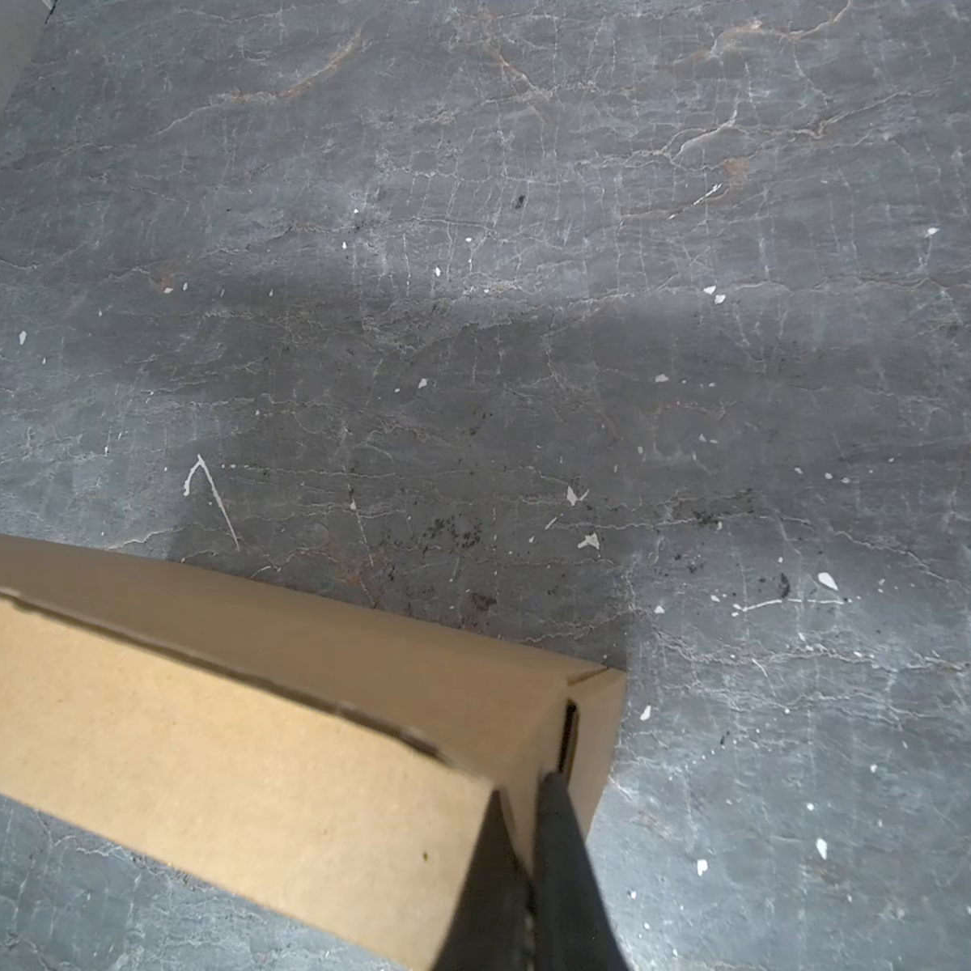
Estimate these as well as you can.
Do you need to move left to be aligned with the cardboard located at x=220, y=713? True or false?
true
